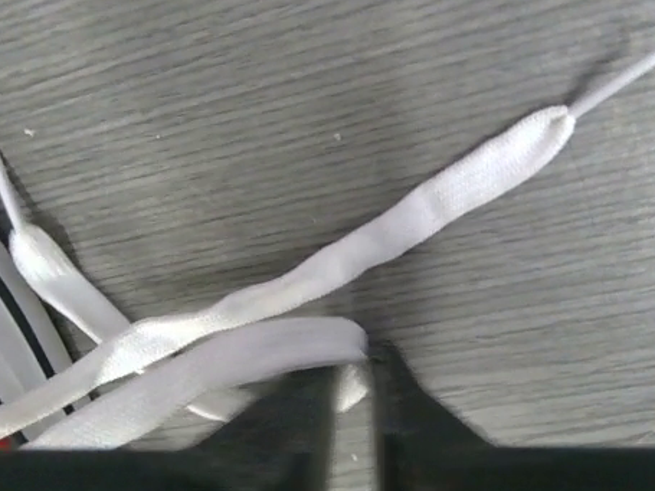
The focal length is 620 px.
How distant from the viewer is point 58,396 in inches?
5.29

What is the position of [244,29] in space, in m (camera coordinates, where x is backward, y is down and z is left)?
(-0.129, -0.043, 0.017)

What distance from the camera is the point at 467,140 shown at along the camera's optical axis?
0.129 metres

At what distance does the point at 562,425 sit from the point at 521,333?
28mm

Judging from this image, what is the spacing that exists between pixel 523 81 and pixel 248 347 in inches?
3.12

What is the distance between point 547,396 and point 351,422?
5.0 centimetres

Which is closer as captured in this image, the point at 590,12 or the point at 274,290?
the point at 590,12

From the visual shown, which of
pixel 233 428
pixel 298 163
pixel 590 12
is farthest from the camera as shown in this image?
pixel 298 163

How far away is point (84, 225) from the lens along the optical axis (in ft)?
0.497

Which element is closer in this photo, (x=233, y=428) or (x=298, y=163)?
(x=233, y=428)

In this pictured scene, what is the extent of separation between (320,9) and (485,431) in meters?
0.106

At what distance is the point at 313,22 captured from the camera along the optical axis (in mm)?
127

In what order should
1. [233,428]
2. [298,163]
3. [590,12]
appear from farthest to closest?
[298,163]
[590,12]
[233,428]

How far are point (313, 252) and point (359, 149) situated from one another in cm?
2.7

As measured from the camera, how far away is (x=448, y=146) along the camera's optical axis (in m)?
0.131

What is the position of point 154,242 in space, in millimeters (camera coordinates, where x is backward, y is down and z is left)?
(-150, 0, 41)

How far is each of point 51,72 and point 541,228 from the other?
11.1cm

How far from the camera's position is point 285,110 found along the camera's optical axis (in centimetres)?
13.4

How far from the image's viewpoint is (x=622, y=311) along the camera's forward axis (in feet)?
0.448

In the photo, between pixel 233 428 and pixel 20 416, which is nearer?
pixel 233 428

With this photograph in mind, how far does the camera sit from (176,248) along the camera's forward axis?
0.150 metres

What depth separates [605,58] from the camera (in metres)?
0.119

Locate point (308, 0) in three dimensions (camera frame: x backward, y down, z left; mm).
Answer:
(-125, -48, 3)
